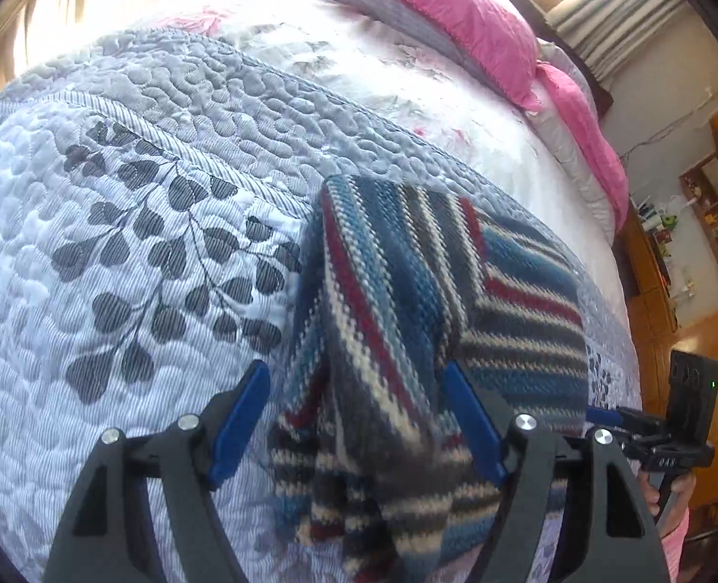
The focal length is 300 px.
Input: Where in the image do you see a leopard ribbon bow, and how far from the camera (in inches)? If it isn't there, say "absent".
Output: absent
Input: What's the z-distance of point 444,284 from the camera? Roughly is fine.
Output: 7 in
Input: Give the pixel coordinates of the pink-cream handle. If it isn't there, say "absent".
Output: absent
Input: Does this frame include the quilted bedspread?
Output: yes
